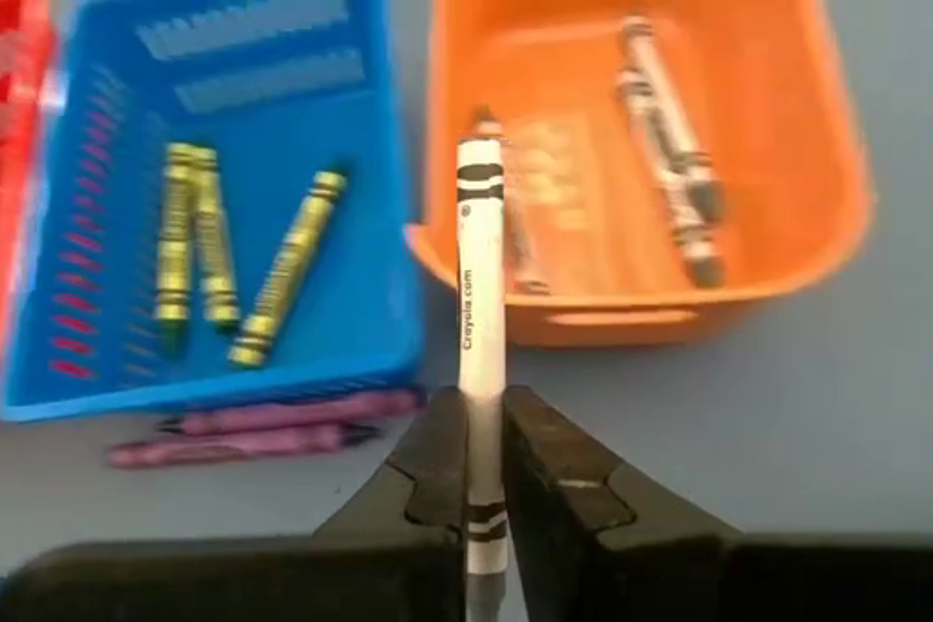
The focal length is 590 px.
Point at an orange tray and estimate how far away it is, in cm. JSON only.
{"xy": [645, 182], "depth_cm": 20.3}
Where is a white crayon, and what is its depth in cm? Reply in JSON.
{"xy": [480, 272], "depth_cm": 10.5}
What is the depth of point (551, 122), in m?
0.219
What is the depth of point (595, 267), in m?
0.194
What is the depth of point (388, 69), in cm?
16.7
